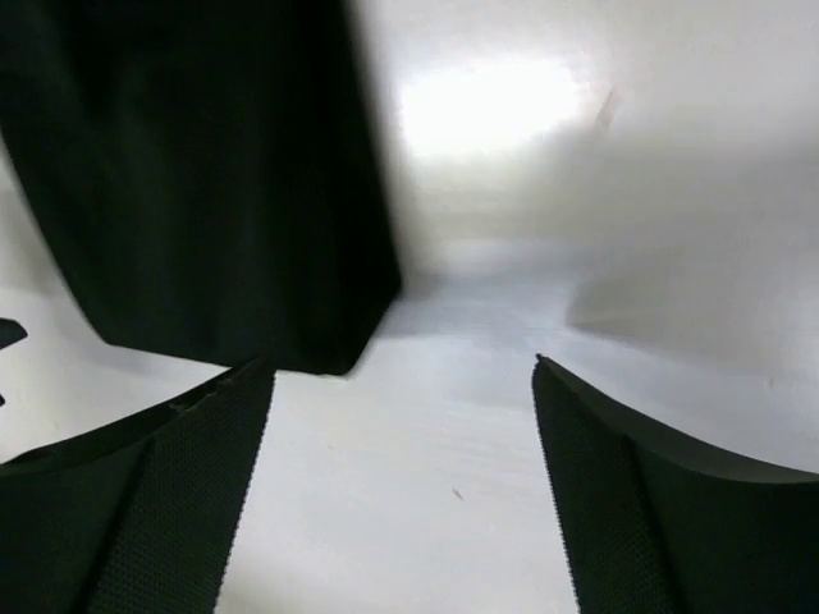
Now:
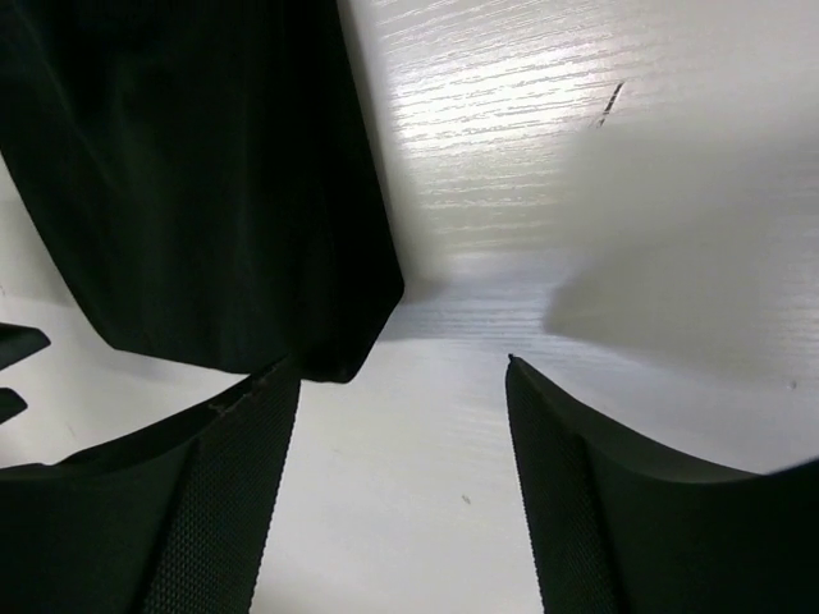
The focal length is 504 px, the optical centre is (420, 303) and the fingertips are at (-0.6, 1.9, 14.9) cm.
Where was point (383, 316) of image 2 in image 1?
[379, 312]
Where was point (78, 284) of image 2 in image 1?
[75, 278]
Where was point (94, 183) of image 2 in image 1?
[97, 179]
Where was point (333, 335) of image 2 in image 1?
[334, 330]
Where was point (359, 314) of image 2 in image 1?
[359, 309]
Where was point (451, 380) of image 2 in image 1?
[447, 375]
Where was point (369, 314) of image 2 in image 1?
[366, 309]
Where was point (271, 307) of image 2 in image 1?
[274, 303]
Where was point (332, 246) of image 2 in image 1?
[337, 243]
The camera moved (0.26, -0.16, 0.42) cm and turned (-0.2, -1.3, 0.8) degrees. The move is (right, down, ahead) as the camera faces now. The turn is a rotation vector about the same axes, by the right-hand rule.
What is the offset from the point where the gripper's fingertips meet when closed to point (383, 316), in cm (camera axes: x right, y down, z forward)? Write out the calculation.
In image 1: (379, 312)
Lens distortion: small
Corrected for the turn = (379, 312) rotated by (0.2, 1.3, -0.8) degrees = (391, 311)
Shift in x = 391 - 383 = 8 px, too small to triangulate
Depth ≈ 18.1 cm
Right of the camera = (x - centre x) * depth / focal length = (383 - 420) * 18.1 / 504 = -1.3 cm
Down from the camera = (y - centre y) * depth / focal length = (316 - 303) * 18.1 / 504 = 0.5 cm
From the fingertips = (right, down, depth) - fingertips = (-1.3, 0.5, 18.1) - (-0.6, 1.9, 14.9) = (-0.7, -1.4, 3.2) cm
Is that point where the fingertips would close? no
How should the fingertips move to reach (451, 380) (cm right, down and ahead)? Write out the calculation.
In image 1: (447, 375)
Lens distortion: small
Corrected for the turn = (447, 375) rotated by (0.2, 1.3, -0.8) degrees = (459, 373)
Shift in x = 459 - 451 = 8 px, too small to triangulate
Depth ≈ 18.9 cm
Right of the camera = (x - centre x) * depth / focal length = (451 - 420) * 18.9 / 504 = 1.2 cm
Down from the camera = (y - centre y) * depth / focal length = (380 - 303) * 18.9 / 504 = 2.9 cm
From the fingertips = (right, down, depth) - fingertips = (1.2, 2.9, 18.9) - (-0.6, 1.9, 14.9) = (1.8, 1.0, 4.0) cm
Is that point where the fingertips would close? no
